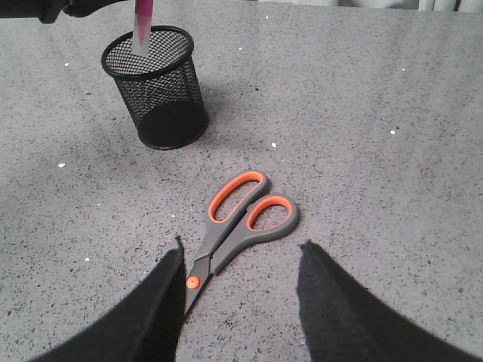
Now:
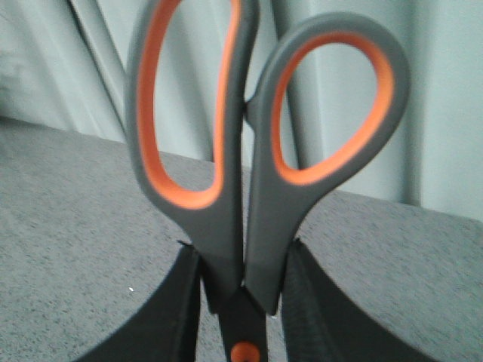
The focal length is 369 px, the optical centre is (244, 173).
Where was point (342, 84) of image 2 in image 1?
out of view
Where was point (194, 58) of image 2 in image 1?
out of view
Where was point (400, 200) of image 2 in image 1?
[244, 1]
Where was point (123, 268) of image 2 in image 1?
[34, 60]
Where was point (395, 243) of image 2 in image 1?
[234, 21]
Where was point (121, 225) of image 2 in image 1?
[28, 38]
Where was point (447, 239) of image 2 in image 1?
[268, 14]
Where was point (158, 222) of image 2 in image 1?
[59, 33]
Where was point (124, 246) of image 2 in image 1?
[33, 49]
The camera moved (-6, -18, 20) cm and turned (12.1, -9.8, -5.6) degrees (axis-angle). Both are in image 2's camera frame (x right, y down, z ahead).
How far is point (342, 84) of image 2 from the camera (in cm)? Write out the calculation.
Match in image 1: out of view, so can't triangulate
Depth by eye ≈ 40.0 cm
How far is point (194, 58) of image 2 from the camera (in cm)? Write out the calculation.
Match in image 1: out of view, so can't triangulate
Depth by eye ≈ 52.0 cm
